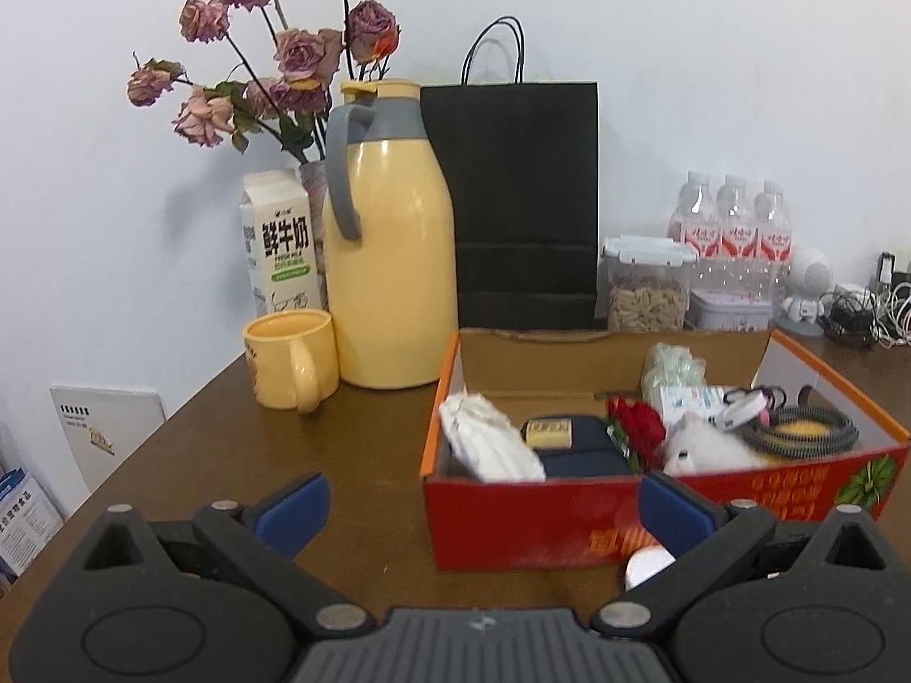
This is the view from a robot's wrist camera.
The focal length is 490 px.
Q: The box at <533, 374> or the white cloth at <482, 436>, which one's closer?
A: white cloth
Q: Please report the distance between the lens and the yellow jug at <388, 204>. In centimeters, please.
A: 43.6
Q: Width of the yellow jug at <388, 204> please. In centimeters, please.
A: 13.2
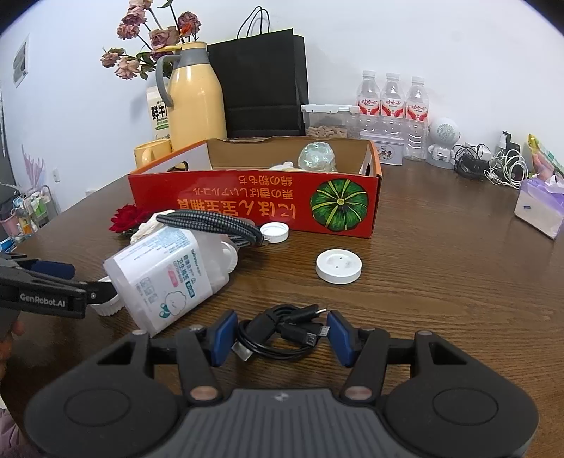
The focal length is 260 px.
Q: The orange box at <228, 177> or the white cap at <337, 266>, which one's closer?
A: white cap
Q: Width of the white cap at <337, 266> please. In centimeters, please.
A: 4.0
